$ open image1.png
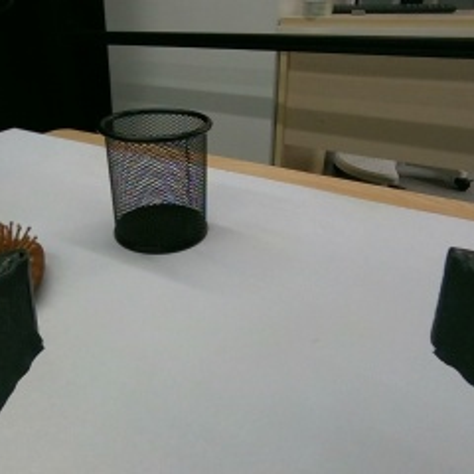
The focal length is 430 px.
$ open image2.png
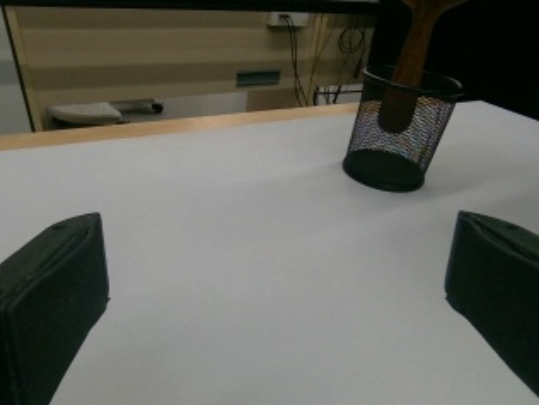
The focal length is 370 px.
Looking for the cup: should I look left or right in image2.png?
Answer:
right
